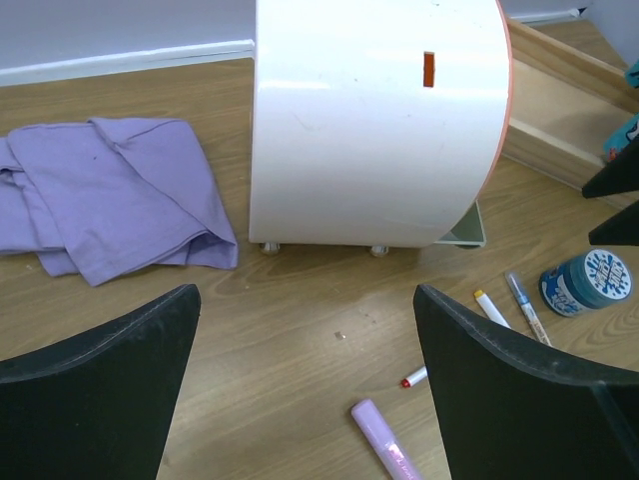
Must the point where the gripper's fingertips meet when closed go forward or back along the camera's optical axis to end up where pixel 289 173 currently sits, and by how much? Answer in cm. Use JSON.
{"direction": "forward", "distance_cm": 11.0}

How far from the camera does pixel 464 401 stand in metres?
0.100

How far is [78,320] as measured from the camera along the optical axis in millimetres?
365

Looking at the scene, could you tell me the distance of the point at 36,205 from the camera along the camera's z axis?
14.59 inches

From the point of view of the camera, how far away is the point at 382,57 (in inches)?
9.41

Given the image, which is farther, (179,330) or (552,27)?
(552,27)

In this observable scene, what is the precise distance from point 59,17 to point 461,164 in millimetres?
483

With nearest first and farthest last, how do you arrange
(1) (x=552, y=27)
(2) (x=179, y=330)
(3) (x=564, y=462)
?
(3) (x=564, y=462) < (2) (x=179, y=330) < (1) (x=552, y=27)

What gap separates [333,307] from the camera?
423 millimetres

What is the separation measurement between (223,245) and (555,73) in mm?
633

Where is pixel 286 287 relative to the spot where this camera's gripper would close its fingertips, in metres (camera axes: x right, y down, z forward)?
(-0.032, 0.027, 0.271)

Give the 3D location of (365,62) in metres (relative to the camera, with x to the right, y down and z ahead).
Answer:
(0.027, -0.111, 0.237)

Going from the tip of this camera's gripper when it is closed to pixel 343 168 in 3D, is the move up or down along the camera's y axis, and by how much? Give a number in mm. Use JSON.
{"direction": "up", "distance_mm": 70}

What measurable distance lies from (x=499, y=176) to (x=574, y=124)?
19.9cm

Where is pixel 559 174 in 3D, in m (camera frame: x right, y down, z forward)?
(0.345, -0.102, 0.562)

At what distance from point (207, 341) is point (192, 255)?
90mm

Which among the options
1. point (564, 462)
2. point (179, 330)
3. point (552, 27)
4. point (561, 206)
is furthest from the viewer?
point (552, 27)

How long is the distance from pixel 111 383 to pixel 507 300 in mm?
472

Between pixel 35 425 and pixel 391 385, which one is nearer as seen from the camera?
pixel 35 425

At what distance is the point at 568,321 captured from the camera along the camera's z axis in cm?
47.7

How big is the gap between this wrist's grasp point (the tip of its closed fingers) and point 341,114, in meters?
0.136

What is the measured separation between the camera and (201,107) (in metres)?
0.493

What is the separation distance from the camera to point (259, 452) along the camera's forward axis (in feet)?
1.154

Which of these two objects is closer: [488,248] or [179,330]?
[179,330]

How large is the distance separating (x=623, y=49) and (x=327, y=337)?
0.847 m

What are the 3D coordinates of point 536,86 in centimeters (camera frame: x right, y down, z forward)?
(35.8, -26.4, 64.6)

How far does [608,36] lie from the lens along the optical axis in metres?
0.789
